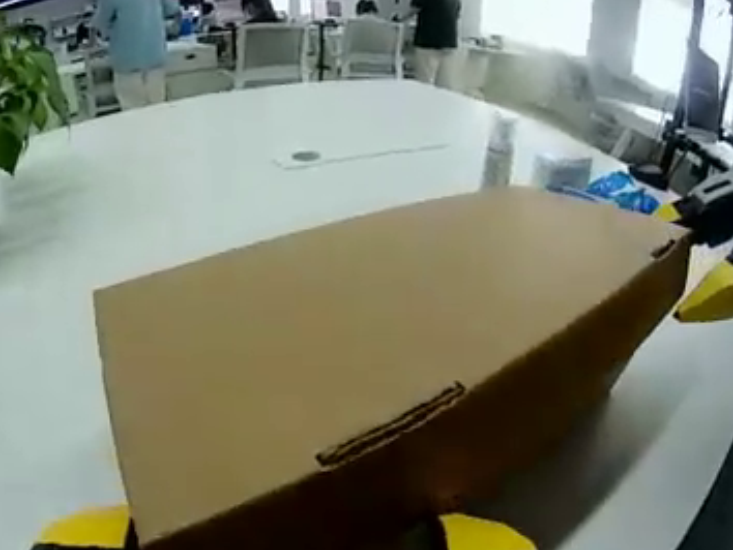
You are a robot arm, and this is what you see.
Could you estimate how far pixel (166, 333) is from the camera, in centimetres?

about 12.7 cm

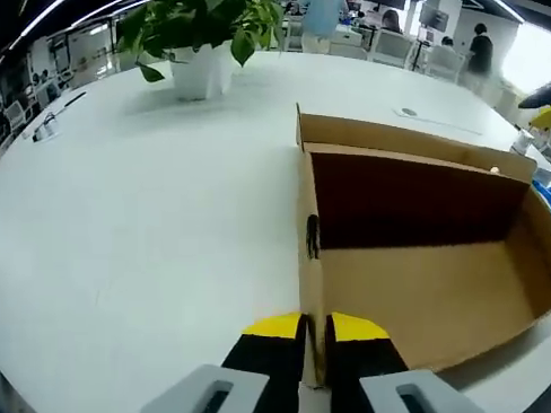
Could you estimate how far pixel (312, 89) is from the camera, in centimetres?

about 51.9 cm

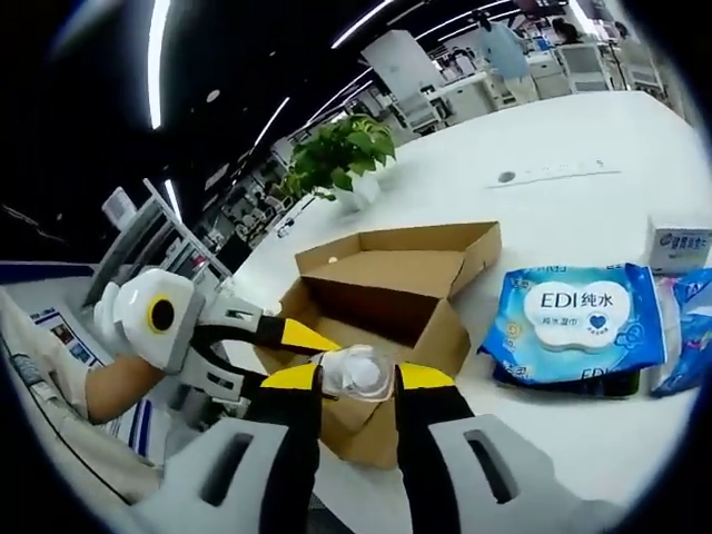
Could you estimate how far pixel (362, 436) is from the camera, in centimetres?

about 13.4 cm

